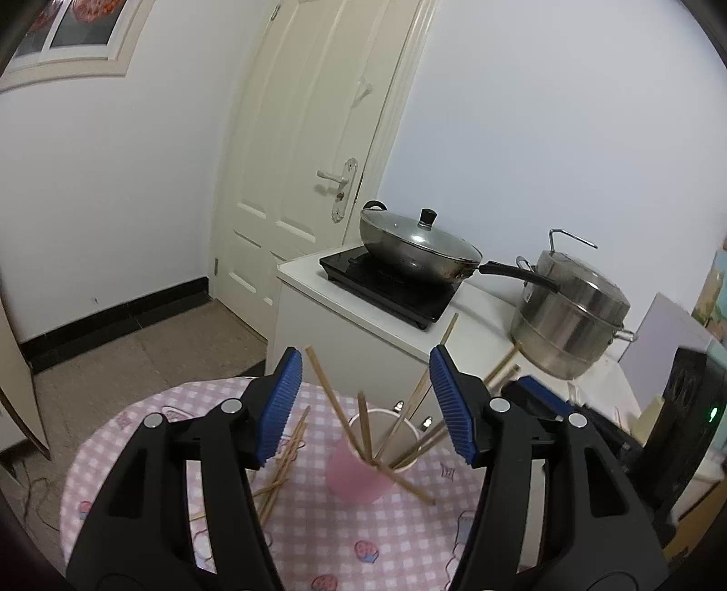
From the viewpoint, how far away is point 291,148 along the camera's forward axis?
1095 millimetres

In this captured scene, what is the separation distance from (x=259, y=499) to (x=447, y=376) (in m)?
0.29

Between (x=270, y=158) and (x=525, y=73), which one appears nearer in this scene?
(x=525, y=73)

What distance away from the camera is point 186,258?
142.5 cm

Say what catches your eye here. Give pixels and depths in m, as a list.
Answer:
- tiled floor (136,354): 1.013 m
- cream door (318,158): 1.044 m

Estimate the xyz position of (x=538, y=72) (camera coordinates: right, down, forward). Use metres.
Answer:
(0.555, -0.669, 0.586)

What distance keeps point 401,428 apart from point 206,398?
0.27 metres

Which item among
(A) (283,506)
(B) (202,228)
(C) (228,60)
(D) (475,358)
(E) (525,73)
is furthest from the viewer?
(B) (202,228)

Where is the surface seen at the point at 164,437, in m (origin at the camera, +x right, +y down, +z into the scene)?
(-0.058, 0.045, 0.056)

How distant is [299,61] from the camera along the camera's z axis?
37.80 inches

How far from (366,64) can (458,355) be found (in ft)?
3.40

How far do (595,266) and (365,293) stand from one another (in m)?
0.74

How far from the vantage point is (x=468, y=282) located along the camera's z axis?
90.4cm

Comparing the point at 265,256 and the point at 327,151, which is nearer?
the point at 327,151

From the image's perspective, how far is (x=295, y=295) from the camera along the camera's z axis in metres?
0.59

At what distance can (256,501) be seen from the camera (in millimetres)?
224

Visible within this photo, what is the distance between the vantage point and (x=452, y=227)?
874mm

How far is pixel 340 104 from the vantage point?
93.8 centimetres
